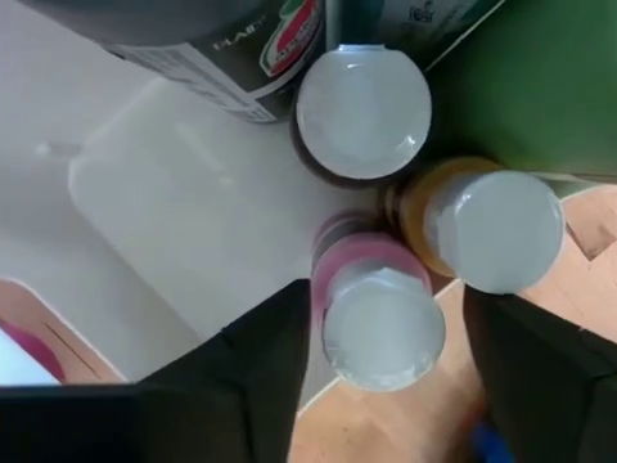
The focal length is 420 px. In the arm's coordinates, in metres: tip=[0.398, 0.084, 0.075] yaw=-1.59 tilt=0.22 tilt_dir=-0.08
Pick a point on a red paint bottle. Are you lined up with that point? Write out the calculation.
Red paint bottle: at (379, 320)
Spot straight below the gripper: (398, 298)
Error right in the picture ≈ -0.006 m
Error up in the picture ≈ 0.004 m
Picture right, in the arm's axes = (cos(yaw), sin(yaw)) = (cos(-1.59), sin(-1.59)) = (-0.019, -1.000)
Picture up, in the arm's axes = (-sin(yaw), cos(yaw)) = (1.000, -0.019)
Move = error right · picture right + error up · picture up = -0.006 · (-0.019, -1.000) + 0.004 · (1.000, -0.019) = (0.004, 0.006) m
Target = tip + move = (0.398, 0.084) + (0.004, 0.006) = (0.402, 0.090) m
Distance to move = √(0.004² + 0.006²) = 0.007 m
Lined up (within 0.02 m)? 0.007 < 0.02, so yes
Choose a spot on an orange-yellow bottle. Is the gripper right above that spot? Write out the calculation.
Orange-yellow bottle: at (489, 232)
Spot straight below the gripper: (398, 298)
Error right in the picture ≈ 0.017 m
Error up in the picture ≈ 0.020 m
Picture right, in the arm's axes = (cos(yaw), sin(yaw)) = (cos(-1.59), sin(-1.59)) = (-0.019, -1.000)
Picture up, in the arm's axes = (-sin(yaw), cos(yaw)) = (1.000, -0.019)
Move = error right · picture right + error up · picture up = 0.017 · (-0.019, -1.000) + 0.020 · (1.000, -0.019) = (0.020, -0.017) m
Target = tip + move = (0.398, 0.084) + (0.020, -0.017) = (0.418, 0.067) m
Distance to move = √(0.020² + (-0.017)²) = 0.026 m
Lined up (within 0.02 m)? 0.026 ≥ 0.02, so no
